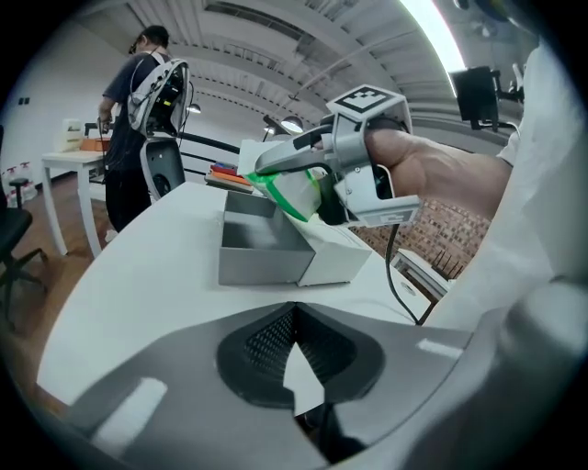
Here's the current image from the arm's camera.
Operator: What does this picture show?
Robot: A wide-angle view across a white table in a large room, with a hand working a gripper device that holds a white and green item by an open box, while another person stands in the background.
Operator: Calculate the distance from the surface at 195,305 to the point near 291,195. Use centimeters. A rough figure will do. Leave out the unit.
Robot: 17
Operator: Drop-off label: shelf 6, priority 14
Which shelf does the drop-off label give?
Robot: The label gives shelf 6.
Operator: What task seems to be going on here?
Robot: Moving an item with a hand-held gripper
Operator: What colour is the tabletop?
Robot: White
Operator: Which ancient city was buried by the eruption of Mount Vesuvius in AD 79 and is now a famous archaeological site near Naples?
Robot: The city was Pompeii.
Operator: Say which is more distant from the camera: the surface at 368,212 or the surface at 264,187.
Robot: surface at 264,187
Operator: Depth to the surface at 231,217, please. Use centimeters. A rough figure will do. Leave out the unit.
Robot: 31
